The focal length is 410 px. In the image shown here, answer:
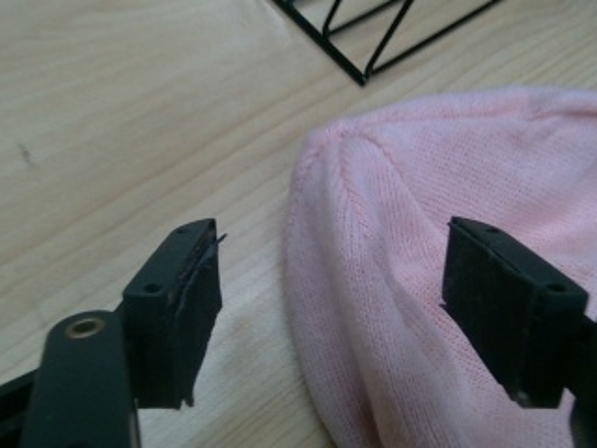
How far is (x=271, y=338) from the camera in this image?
148 mm

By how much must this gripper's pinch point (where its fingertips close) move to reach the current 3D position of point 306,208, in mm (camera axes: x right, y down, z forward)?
(-4, -14, 53)

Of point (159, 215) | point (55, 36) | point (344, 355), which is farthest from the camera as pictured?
point (55, 36)

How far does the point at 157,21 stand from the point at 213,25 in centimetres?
2.9

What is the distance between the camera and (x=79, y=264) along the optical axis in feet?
0.51

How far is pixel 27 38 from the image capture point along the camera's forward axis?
19.6 centimetres

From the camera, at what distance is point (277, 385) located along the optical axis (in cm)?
14.2

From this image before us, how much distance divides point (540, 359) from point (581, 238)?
0.12 metres

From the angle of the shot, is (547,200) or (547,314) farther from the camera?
(547,200)

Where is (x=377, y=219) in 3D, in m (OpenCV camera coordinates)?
(0.030, -0.002, 0.154)

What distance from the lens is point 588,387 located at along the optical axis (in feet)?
0.21

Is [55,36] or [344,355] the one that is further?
[55,36]

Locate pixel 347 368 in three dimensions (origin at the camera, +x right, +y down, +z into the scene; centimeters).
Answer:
(1.7, 5.0, 14.1)

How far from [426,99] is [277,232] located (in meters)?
0.10

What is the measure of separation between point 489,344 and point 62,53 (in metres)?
0.22

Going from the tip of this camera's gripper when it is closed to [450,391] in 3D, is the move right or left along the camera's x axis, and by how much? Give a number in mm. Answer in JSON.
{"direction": "right", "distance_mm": 37}

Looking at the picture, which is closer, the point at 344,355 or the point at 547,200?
the point at 344,355

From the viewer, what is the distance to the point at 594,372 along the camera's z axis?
2.51 inches

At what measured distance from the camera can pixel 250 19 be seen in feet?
0.69

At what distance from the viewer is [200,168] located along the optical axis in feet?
0.57

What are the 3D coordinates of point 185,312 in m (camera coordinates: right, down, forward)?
(-0.021, 0.017, 0.075)

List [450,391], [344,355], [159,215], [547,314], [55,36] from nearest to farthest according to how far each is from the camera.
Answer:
1. [547,314]
2. [450,391]
3. [344,355]
4. [159,215]
5. [55,36]

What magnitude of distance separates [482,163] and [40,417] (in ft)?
0.57

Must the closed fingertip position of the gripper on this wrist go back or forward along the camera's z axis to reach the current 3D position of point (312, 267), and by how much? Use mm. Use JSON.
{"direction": "forward", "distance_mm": 42}

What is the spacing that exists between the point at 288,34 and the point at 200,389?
17.2cm

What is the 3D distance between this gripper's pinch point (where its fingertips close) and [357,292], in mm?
22

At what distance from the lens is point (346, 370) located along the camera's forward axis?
141mm
